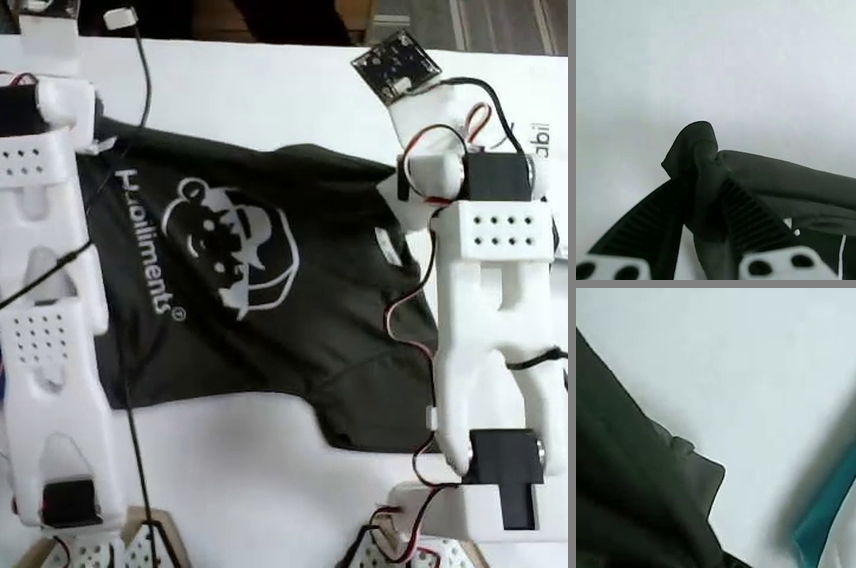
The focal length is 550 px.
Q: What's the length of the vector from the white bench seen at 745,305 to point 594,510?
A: 6.8 in
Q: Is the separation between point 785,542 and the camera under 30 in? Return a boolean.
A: true
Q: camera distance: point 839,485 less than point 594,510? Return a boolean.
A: false
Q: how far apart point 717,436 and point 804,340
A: 2.7 in
